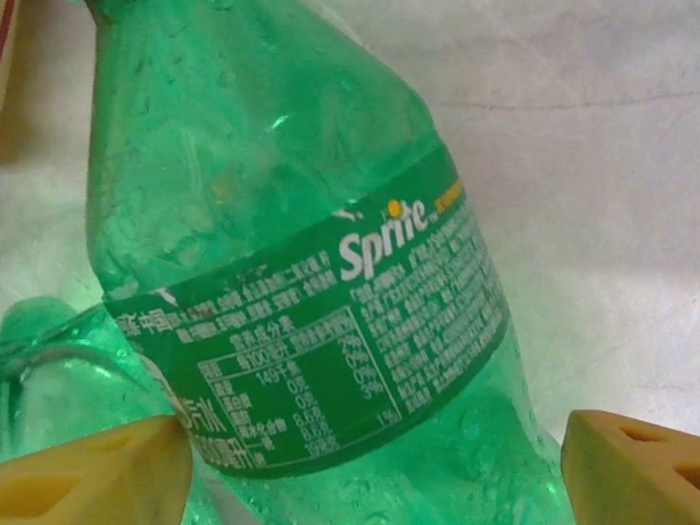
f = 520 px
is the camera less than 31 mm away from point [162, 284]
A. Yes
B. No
B
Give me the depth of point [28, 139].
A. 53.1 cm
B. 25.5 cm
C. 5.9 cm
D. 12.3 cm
D
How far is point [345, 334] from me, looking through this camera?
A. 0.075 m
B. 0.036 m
A
